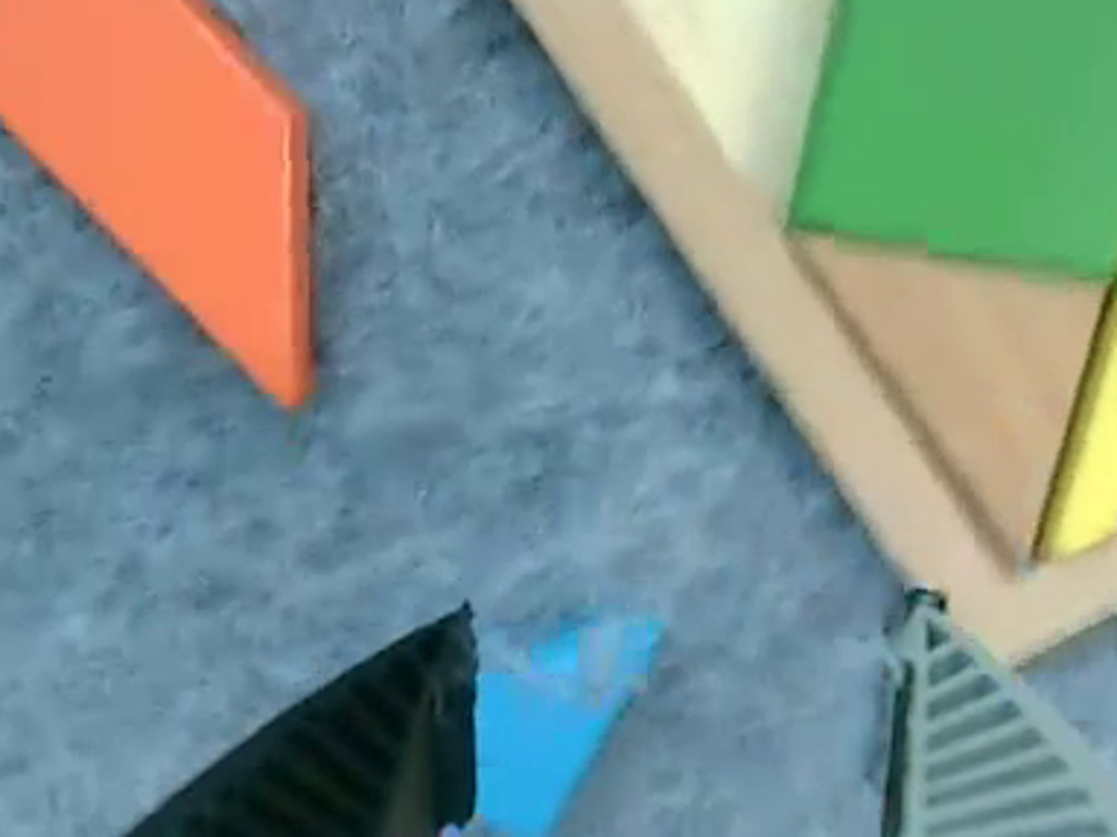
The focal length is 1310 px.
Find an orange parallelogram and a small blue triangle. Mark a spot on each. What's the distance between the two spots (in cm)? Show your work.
Orange parallelogram: at (123, 83), depth ≈ 14.6 cm
Small blue triangle: at (549, 704), depth ≈ 16.0 cm
Gap across the image ≈ 8.5 cm
Depth gap = 16.0 - 14.6 = 1.4 cm
Straight-line distance = √(gap across the image² + depth gap²) = √(8.5² + 1.4²) = 8.6 cm
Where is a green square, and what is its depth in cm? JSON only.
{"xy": [998, 74], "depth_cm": 13.7}
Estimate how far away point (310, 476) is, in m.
0.162
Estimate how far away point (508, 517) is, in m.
0.162
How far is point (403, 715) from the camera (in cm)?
11.0
